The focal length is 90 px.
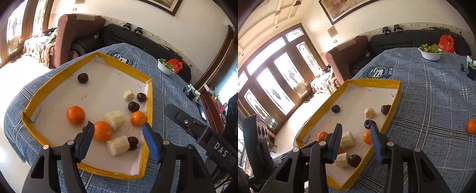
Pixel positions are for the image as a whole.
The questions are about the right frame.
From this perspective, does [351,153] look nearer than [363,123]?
Yes

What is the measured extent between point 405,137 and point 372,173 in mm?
104

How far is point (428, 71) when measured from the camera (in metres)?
0.267

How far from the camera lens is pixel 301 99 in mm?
2736

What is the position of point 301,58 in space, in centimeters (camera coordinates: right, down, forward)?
(-182.9, -148.5, 242.5)

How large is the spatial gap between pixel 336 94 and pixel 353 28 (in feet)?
6.617

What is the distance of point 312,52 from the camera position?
2687 mm

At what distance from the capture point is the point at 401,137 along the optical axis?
174 millimetres

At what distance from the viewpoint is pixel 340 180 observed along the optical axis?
0.143 meters

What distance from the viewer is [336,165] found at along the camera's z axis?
0.157 metres

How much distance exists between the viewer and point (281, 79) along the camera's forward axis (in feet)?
6.795

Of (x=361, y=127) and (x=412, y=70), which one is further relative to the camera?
(x=412, y=70)

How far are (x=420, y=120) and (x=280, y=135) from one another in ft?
10.280

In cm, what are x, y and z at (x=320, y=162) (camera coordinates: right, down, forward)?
(-2.6, 4.4, 5.2)

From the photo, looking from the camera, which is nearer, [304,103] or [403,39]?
[403,39]

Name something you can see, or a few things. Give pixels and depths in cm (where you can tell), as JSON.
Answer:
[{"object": "white bowl", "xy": [431, 55]}, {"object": "blue checked cloth", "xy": [431, 92], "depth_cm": 20.9}, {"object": "red bag", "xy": [446, 42]}]

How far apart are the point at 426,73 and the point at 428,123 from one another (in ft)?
0.739

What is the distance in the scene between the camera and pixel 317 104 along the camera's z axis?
2.108 meters
